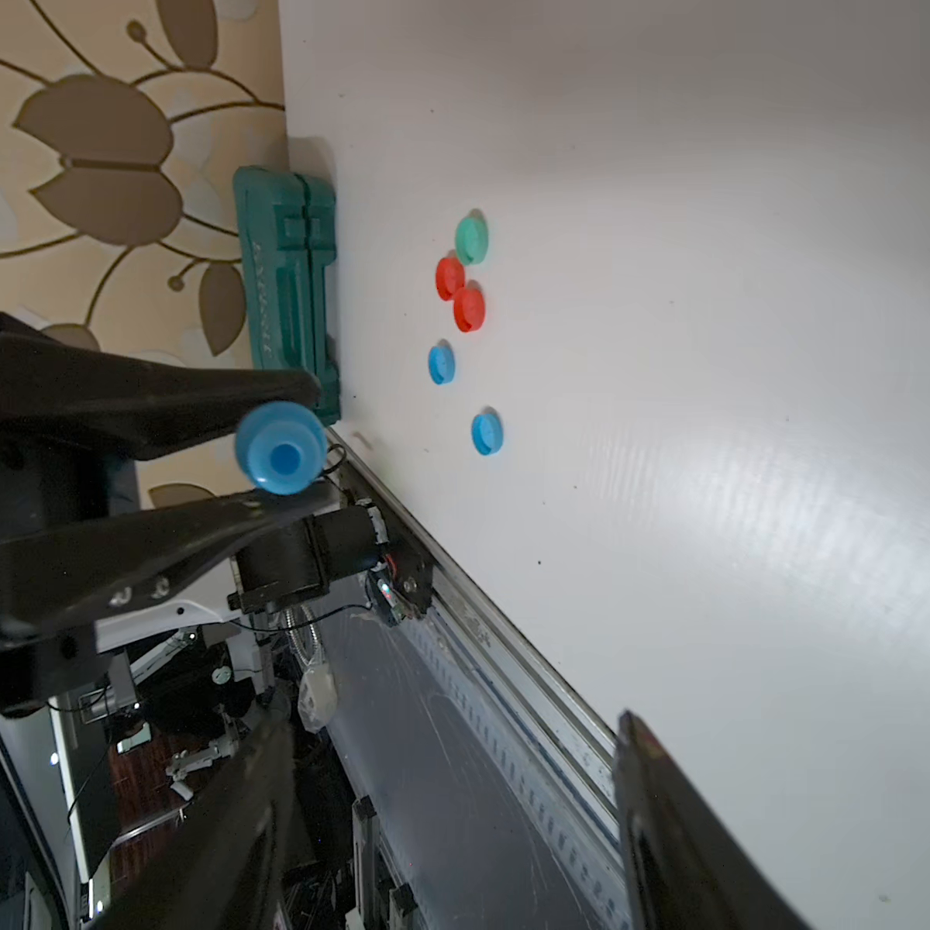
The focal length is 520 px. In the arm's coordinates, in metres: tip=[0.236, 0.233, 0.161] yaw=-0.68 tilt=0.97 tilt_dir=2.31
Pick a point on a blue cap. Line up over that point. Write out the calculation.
Blue cap: pixel (441, 356)
Spot straight below the gripper: (832, 524)
Error right in the picture ≈ -0.241 m
Error up in the picture ≈ 0.021 m
Picture right, in the arm's axes = (cos(yaw), sin(yaw)) = (cos(-0.68), sin(-0.68)) = (0.778, -0.629)
Picture up, in the arm's axes = (-sin(yaw), cos(yaw)) = (0.629, 0.778)
Move = error right × picture right + error up × picture up = -0.241 × (0.778, -0.629) + 0.021 × (0.629, 0.778) = (-0.174, 0.168) m
Goal = tip + move = (0.236, 0.233) + (-0.174, 0.168) = (0.062, 0.401) m
Length of the move = √((-0.174)² + 0.168²) = 0.242 m
Lined up before moving (within 0.02 m)? 0.242 ≥ 0.02, so no
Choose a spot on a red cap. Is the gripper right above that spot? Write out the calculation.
Red cap: pixel (451, 273)
Spot straight below the gripper: (832, 524)
Error right in the picture ≈ -0.227 m
Error up in the picture ≈ 0.072 m
Picture right, in the arm's axes = (cos(yaw), sin(yaw)) = (cos(-0.68), sin(-0.68)) = (0.778, -0.629)
Picture up, in the arm's axes = (-sin(yaw), cos(yaw)) = (0.629, 0.778)
Move = error right × picture right + error up × picture up = -0.227 × (0.778, -0.629) + 0.072 × (0.629, 0.778) = (-0.131, 0.199) m
Goal = tip + move = (0.236, 0.233) + (-0.131, 0.199) = (0.105, 0.432) m
Length of the move = √((-0.131)² + 0.199²) = 0.238 m
Lined up (within 0.02 m)? 0.238 ≥ 0.02, so no
